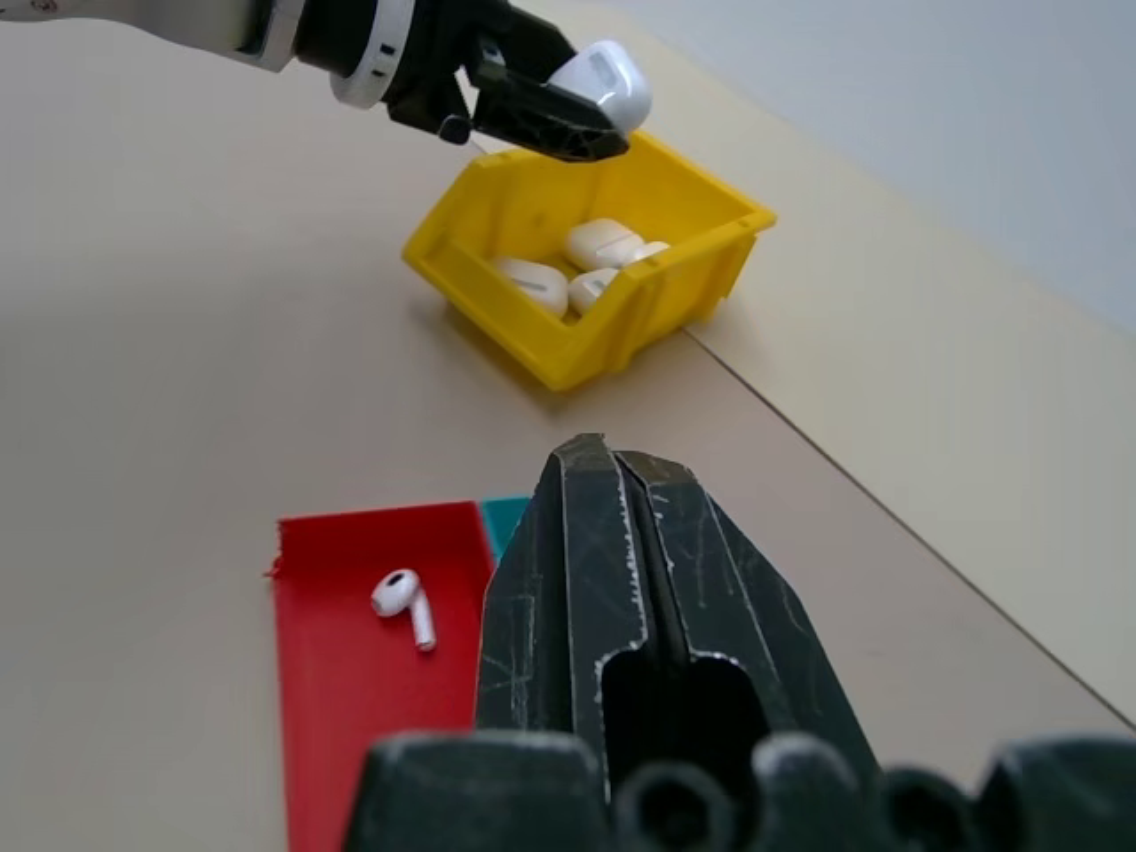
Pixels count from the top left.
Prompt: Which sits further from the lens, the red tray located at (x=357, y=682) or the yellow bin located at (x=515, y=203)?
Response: In this photo, of the yellow bin located at (x=515, y=203) and the red tray located at (x=357, y=682), the more distant one is the yellow bin.

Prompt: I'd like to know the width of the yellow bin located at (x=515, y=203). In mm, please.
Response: The real width of the yellow bin located at (x=515, y=203) is roughly 146 mm.

